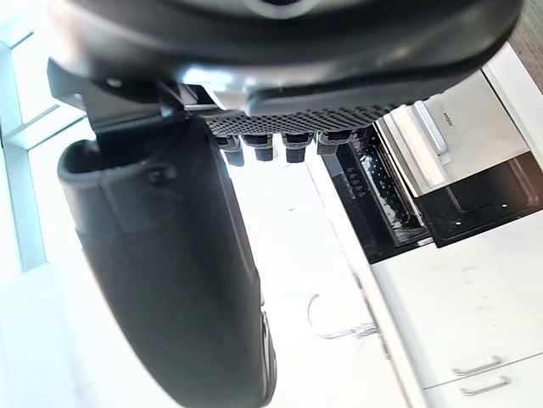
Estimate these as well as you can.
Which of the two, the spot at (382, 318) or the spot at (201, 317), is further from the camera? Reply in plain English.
I'd go with the spot at (382, 318).
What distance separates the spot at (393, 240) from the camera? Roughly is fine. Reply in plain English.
Depth: 870 mm.
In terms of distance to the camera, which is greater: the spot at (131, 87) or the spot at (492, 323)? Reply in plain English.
It's the spot at (492, 323).
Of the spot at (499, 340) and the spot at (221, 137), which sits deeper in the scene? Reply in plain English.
That would be the spot at (499, 340).
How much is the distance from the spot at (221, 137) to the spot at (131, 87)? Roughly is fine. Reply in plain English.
Around 59 mm, point to point.
